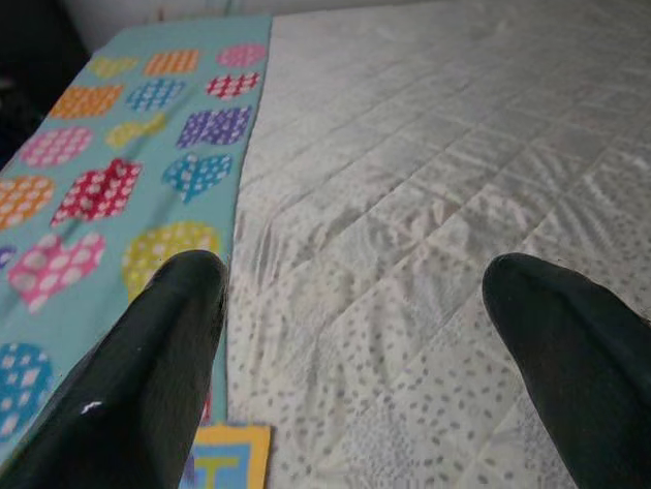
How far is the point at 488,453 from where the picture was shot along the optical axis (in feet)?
1.190

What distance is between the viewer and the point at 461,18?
1088mm

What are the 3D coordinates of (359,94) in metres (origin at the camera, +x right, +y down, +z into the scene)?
(0.067, -0.301, 0.843)

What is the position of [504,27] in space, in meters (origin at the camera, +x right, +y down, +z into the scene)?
(0.439, -0.532, 1.019)

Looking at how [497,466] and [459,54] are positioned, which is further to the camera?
[459,54]

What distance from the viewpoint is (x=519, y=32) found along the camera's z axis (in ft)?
3.253

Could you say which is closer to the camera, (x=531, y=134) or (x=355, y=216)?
(x=355, y=216)

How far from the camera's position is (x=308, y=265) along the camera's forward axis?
21.22 inches

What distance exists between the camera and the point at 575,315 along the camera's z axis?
7.0cm

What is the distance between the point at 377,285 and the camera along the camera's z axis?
0.505 metres

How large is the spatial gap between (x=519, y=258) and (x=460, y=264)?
0.436 meters

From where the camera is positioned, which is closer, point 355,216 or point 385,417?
point 385,417

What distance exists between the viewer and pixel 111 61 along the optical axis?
104.2cm

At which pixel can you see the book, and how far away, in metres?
(228,459), 0.374 metres

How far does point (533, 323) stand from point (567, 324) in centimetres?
1.1

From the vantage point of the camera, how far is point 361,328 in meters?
0.466

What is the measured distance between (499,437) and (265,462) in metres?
0.208

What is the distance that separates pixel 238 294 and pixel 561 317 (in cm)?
46.9
